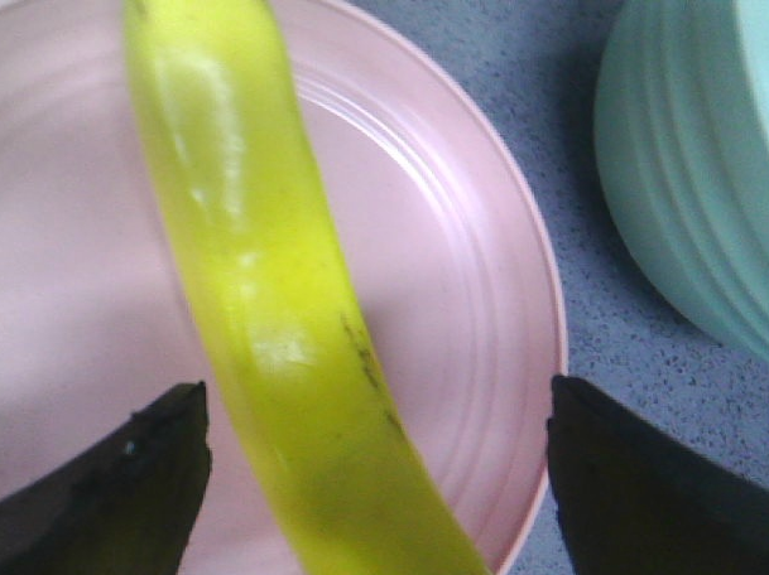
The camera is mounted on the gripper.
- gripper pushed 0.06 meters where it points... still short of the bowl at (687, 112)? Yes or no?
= yes
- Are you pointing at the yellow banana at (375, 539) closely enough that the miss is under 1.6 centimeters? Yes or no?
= no
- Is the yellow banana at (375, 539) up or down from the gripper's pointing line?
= down
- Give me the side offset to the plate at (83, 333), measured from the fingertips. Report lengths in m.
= left: 0.074
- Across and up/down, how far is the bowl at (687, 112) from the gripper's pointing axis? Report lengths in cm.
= right: 8.5, up: 5.4
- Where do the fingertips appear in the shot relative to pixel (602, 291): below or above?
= below
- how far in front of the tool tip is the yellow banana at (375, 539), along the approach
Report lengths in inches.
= 0.5
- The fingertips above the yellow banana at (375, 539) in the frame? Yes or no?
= yes
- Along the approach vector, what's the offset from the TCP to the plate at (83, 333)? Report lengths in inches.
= 1.9
